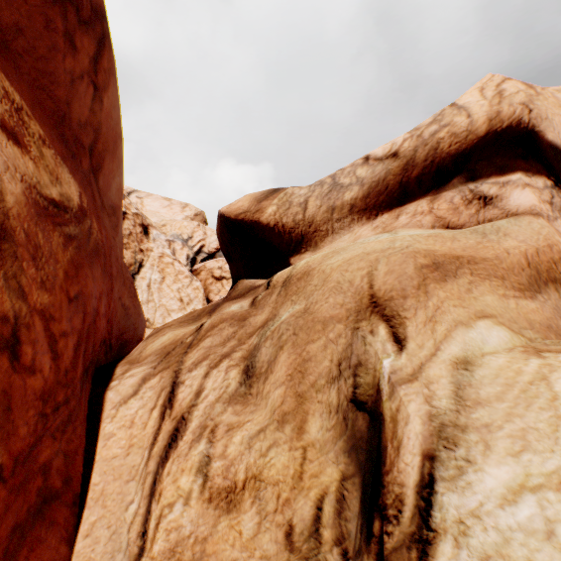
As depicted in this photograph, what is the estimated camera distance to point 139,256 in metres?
30.4

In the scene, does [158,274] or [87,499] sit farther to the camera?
[158,274]

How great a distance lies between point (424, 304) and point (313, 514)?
8.10ft

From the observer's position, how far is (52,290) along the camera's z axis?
3483 millimetres

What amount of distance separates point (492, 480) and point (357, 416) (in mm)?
1324

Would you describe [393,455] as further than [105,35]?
No

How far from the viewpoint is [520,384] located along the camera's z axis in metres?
2.81

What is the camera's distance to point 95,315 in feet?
16.4

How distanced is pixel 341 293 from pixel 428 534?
7.94 ft

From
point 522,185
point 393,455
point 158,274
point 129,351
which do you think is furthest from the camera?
point 158,274

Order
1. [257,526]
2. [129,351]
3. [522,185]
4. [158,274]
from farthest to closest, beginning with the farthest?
1. [158,274]
2. [129,351]
3. [522,185]
4. [257,526]

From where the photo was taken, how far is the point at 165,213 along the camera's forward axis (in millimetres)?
68369

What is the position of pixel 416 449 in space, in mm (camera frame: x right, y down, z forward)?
(1092, 1357, 2619)

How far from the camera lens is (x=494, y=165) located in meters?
5.50

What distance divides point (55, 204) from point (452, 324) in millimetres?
4850

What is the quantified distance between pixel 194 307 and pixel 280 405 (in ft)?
102

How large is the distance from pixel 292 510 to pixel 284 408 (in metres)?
0.97

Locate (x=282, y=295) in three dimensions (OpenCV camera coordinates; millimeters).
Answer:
(32, 243, 5151)

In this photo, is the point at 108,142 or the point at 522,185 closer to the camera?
the point at 522,185

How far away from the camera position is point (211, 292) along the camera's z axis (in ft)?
121

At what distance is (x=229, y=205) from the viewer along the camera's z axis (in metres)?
6.82

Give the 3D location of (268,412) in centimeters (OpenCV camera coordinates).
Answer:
(-15, 156, 378)

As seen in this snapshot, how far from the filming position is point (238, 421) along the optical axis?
377 centimetres
